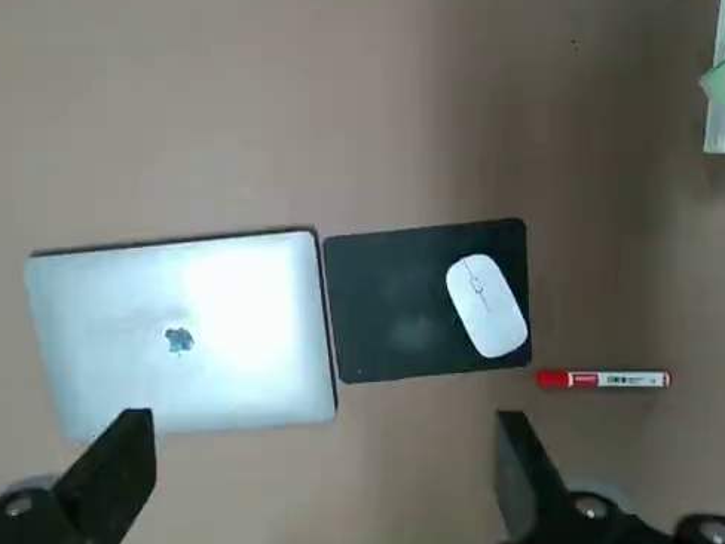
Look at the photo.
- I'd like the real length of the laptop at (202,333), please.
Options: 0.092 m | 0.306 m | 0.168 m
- 0.306 m
